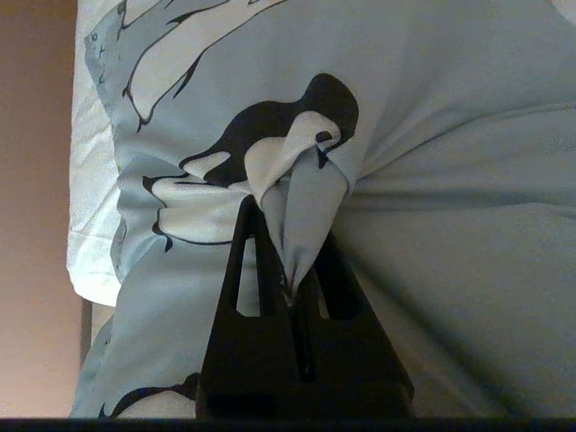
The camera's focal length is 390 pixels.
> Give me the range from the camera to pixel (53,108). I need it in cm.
149 centimeters.
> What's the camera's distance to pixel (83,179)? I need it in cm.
78 centimeters.
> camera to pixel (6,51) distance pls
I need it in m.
1.33 meters.
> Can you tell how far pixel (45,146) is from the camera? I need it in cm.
146 centimeters.
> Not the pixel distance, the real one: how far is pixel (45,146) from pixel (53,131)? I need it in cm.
7 centimeters.
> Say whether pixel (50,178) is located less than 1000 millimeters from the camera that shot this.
No.
